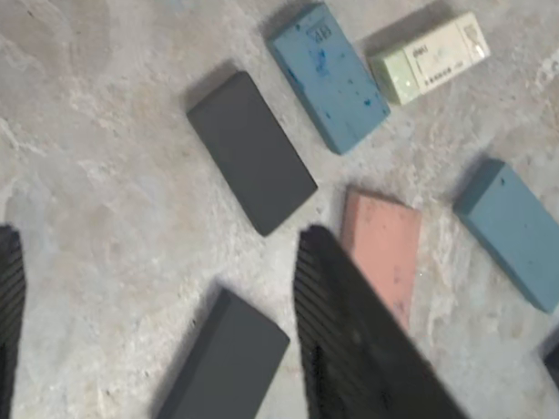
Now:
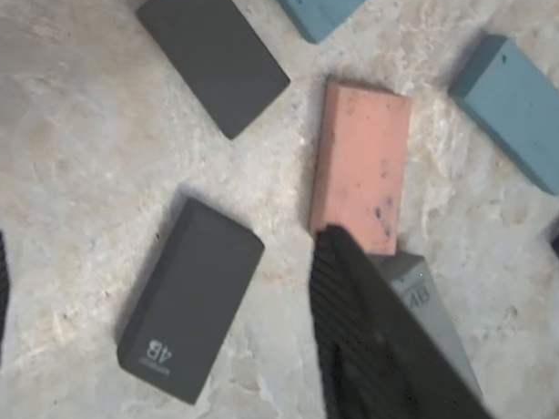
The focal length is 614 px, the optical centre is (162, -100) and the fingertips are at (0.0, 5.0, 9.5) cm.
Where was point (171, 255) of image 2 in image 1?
[206, 341]
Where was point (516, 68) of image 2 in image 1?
[513, 191]
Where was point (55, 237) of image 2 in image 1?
[105, 315]
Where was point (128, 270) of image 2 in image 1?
[167, 353]
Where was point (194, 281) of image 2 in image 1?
[224, 365]
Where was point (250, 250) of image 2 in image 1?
[276, 341]
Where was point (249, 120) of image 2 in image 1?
[279, 220]
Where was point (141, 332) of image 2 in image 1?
[176, 413]
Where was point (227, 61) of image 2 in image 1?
[262, 163]
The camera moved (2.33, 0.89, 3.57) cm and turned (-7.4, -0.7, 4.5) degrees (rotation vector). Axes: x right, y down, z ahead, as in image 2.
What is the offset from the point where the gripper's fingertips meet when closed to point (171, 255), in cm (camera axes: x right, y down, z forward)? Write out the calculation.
Same point in image 1: (206, 341)
Lens distortion: small
Without the rotation = (206, 341) rotated by (7.4, 0.7, -4.5) degrees = (239, 226)
Shift in x = 239 - 171 = 68 px
Pixels from centre = 239 - 162 = 77 px
Depth = (focal length * move right - pixels from centre * move ahead) / shift = (614 * 2.33 - 77 * 3.57) / 68 = (1430.62 - 274.89) / 68 = 1155.73 / 68 = 17.0 cm
Right of the camera ~ 0.3 cm
Down from the camera ~ 9.1 cm
Offset = (right, down, depth) - fingertips = (0.3, 9.1, 17.0) - (0.0, 5.0, 9.5) = (0.3, 4.1, 7.5) cm
Would the fingertips close on that exact spot? no
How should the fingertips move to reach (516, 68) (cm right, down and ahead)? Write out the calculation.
Same point in image 1: (513, 191)
Lens distortion: small
Without the rotation = (513, 191) rotated by (7.4, 0.7, -4.5) degrees = (524, 74)
Shift in x = 524 - 516 = 8 px, too small to triangulate
Depth by eye ~ 19.7 cm
Right of the camera ~ 11.4 cm
Down from the camera ~ 5.0 cm
Offset = (right, down, depth) - fingertips = (11.4, 5.0, 19.7) - (0.0, 5.0, 9.5) = (11.4, 0.0, 10.2) cm
Would the fingertips close on that exact spot? no
